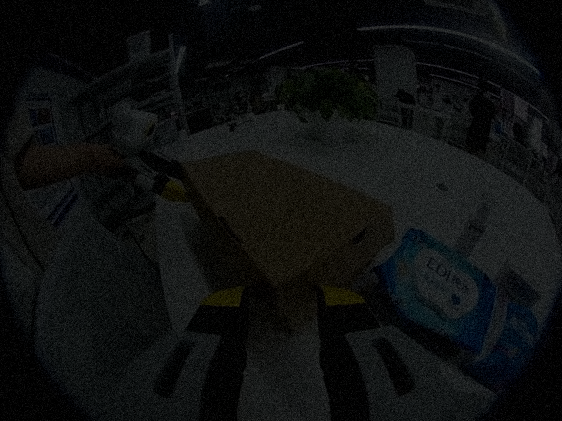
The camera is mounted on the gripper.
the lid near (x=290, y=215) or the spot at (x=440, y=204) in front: the lid near (x=290, y=215)
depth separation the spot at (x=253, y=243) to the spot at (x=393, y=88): 3552 mm
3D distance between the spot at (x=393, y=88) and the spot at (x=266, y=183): 5754 mm
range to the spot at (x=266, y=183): 198 mm
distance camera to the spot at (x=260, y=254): 107 mm
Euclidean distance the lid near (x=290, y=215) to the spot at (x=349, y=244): 51 mm
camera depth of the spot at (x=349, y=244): 120 mm
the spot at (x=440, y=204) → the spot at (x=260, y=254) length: 398 mm
